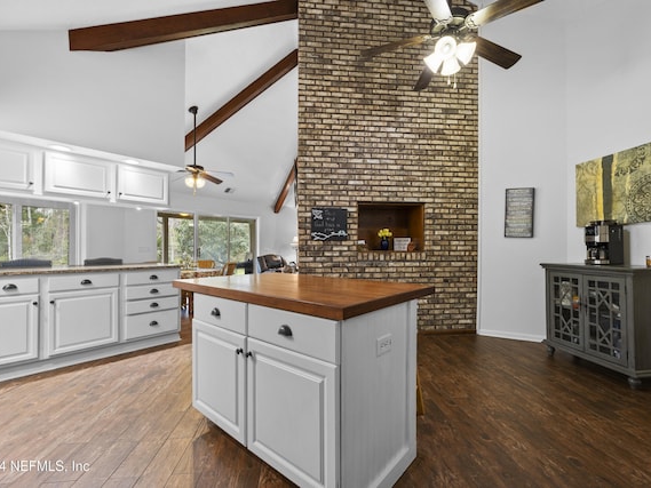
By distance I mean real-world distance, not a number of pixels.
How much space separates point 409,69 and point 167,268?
372cm

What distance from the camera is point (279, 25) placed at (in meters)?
4.53

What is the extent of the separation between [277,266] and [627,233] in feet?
22.7

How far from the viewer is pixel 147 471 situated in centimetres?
165

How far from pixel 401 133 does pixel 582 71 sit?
193 centimetres

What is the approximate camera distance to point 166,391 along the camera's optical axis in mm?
2562

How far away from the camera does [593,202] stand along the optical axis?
11.1 ft

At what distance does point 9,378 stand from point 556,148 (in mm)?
5681

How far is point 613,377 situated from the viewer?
2757 mm

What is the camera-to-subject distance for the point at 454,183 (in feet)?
13.8

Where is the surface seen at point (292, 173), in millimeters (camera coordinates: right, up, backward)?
(-867, 1863, -8983)

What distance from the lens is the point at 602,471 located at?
160cm

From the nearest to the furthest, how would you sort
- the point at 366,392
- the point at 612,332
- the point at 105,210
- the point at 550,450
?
the point at 366,392 < the point at 550,450 < the point at 612,332 < the point at 105,210

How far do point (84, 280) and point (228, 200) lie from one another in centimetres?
591

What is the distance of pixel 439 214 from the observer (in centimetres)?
418

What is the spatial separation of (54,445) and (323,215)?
117 inches

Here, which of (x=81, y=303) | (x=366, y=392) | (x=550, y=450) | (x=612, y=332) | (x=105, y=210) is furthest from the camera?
(x=105, y=210)

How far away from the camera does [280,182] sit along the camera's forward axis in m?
9.31

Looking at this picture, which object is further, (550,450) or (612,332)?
(612,332)

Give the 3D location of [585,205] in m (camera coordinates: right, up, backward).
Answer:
(2.68, 0.40, -3.47)

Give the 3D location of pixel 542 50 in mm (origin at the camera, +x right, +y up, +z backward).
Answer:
(2458, 2184, -3820)

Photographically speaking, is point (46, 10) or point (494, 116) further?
point (494, 116)
